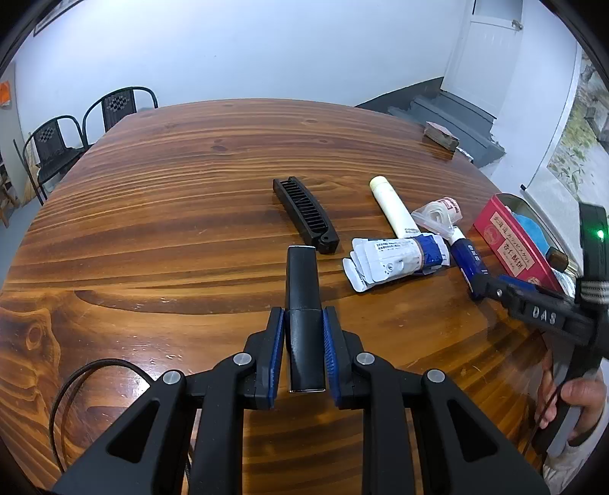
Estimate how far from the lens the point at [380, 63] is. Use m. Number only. 1.287
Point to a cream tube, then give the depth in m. [394, 207], 0.230 meters
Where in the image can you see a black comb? [306, 215]
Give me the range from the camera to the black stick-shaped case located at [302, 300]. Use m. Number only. 0.116
